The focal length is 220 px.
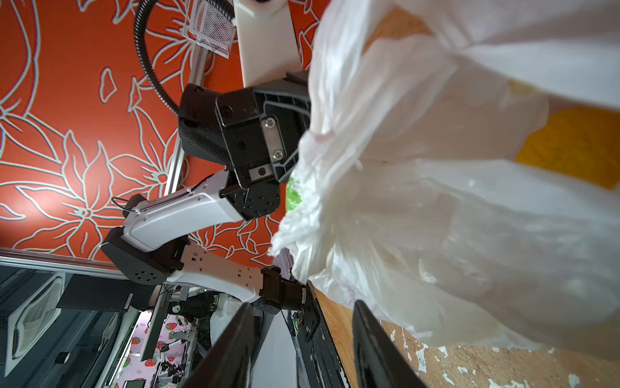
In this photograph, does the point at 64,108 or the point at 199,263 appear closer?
the point at 199,263

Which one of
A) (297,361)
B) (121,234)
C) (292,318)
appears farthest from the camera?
(292,318)

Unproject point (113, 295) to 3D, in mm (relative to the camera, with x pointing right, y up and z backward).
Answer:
(-683, -356, -780)

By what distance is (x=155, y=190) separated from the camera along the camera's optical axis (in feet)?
2.289

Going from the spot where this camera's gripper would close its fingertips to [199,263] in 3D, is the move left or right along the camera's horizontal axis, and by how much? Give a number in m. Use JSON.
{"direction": "left", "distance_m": 0.200}

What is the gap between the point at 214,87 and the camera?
2.135 feet

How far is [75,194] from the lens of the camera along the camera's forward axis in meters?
0.637

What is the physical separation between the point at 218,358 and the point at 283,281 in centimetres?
55.6

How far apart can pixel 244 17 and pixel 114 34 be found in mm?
653

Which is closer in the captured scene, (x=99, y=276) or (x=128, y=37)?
(x=128, y=37)

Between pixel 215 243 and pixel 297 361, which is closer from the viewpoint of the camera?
pixel 297 361

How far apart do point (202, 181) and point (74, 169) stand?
23.52 inches

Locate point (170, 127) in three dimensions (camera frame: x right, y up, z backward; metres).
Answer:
(-0.399, 0.172, -0.651)

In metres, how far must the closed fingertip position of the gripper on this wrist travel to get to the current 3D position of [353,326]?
0.021

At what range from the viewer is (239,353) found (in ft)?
0.246

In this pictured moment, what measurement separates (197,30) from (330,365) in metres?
0.754

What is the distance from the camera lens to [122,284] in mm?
782

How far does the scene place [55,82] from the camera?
547 millimetres

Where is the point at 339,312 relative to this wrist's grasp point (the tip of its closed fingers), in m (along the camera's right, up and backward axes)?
(0.073, -0.184, -0.347)

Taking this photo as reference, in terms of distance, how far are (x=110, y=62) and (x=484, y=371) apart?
0.907 meters

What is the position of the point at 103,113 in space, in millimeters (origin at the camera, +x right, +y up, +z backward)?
(-549, 193, -596)

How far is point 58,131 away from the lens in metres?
0.579

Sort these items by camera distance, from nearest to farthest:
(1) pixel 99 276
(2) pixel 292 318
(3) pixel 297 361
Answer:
(3) pixel 297 361 < (2) pixel 292 318 < (1) pixel 99 276

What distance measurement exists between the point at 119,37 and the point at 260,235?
0.682 meters

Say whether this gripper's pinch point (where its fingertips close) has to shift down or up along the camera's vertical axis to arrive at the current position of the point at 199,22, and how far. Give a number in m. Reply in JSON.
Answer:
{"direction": "up", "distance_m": 0.422}

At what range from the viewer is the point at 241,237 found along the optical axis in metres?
0.836

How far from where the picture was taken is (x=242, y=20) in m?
0.146
